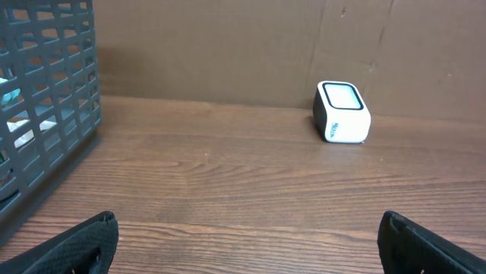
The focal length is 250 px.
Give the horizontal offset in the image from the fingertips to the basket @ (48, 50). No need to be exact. Just about 8 inches to the left.
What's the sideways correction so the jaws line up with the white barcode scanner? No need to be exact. Probably 7 inches to the right.
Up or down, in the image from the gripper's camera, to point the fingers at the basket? Go up to aim at the basket.
